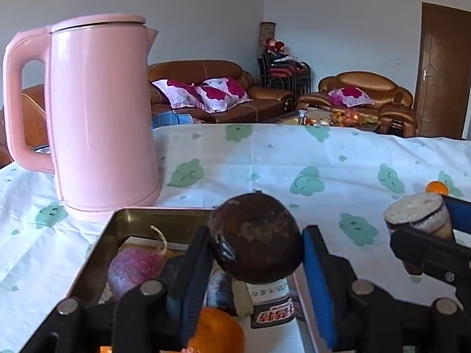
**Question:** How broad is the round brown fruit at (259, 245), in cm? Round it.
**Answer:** 3

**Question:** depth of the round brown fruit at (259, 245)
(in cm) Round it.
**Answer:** 10

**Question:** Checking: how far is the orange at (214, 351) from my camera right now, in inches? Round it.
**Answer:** 5

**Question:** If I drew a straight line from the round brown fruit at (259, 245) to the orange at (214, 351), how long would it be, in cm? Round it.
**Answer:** 8

